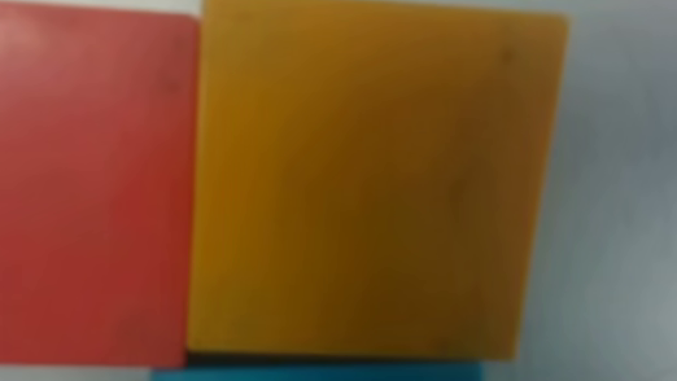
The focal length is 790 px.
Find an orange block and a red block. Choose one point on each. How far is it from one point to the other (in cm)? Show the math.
Orange block: pixel (376, 132), depth ~ 8.7 cm
Red block: pixel (25, 130), depth ~ 8.7 cm
Gap in the image plane ~ 3.9 cm
Depth gap = 8.7 - 8.7 = 0.0 cm
Straight-line distance = sqrt(gap in the image plane**2 + depth gap**2) = sqrt(3.9**2 + 0.0**2) = 3.9 cm
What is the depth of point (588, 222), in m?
0.134
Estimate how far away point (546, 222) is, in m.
0.134
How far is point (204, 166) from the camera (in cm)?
8.7
